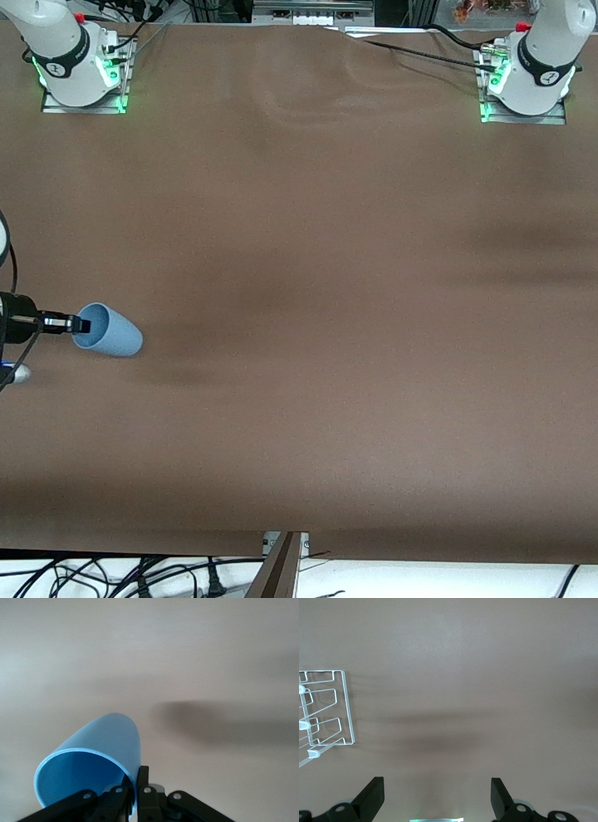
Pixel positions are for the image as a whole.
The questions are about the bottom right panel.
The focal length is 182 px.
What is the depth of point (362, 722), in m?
0.56
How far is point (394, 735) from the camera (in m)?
0.57
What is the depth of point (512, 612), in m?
0.50
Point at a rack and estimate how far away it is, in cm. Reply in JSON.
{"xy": [327, 712], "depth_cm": 54.3}
